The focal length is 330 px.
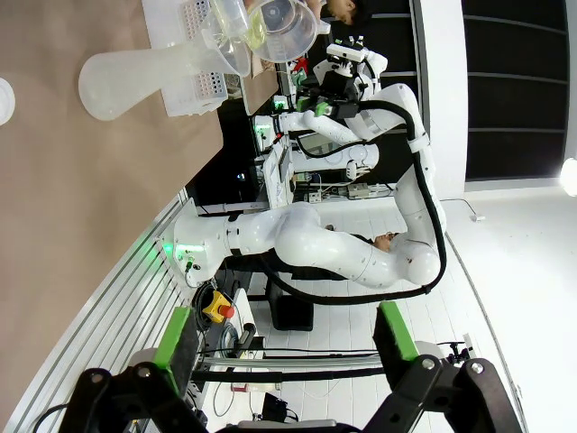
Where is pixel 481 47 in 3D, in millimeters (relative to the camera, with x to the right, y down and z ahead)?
(2792, -2506, 3608)

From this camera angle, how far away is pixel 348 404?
2185mm

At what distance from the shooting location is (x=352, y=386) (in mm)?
2310

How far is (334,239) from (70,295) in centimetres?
58.5

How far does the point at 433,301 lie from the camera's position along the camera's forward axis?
2932 mm

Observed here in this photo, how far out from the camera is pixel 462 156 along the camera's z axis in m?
4.234

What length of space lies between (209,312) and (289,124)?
1238 mm

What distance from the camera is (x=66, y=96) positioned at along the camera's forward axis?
1.088ft

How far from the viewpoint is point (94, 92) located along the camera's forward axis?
360mm

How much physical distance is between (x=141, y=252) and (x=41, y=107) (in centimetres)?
47.1

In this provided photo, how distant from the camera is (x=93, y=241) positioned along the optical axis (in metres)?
0.384

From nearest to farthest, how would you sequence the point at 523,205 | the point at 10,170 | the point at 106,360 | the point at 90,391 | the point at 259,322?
the point at 90,391, the point at 10,170, the point at 106,360, the point at 259,322, the point at 523,205

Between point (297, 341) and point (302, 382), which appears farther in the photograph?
point (297, 341)

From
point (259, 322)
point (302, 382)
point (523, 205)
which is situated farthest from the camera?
point (523, 205)

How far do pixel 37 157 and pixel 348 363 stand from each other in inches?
32.46

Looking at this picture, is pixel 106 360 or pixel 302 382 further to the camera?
pixel 302 382

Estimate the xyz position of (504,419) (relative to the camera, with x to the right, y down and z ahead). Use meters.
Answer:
(0.064, 0.058, 0.067)

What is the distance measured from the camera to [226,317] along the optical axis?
969 millimetres

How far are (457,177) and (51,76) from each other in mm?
5010

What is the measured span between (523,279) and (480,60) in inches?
120.89

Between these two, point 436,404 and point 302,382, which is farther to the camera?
point 302,382

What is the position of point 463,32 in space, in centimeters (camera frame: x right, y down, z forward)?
(239.9, -258.1, 343.4)

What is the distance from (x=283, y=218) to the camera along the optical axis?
0.834m
